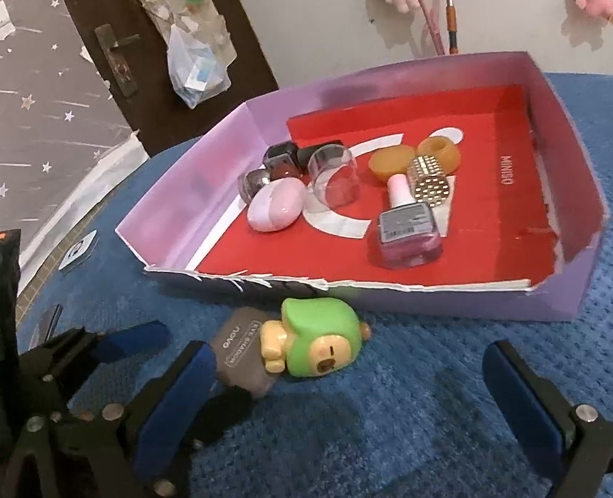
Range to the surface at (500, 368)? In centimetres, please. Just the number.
8.8
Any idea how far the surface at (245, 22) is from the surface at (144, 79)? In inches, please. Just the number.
25.4
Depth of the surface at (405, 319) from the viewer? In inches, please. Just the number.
6.4
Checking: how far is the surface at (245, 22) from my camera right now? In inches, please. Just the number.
47.9
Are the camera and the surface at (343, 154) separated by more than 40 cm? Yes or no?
No.
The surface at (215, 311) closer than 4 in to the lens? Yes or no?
No.
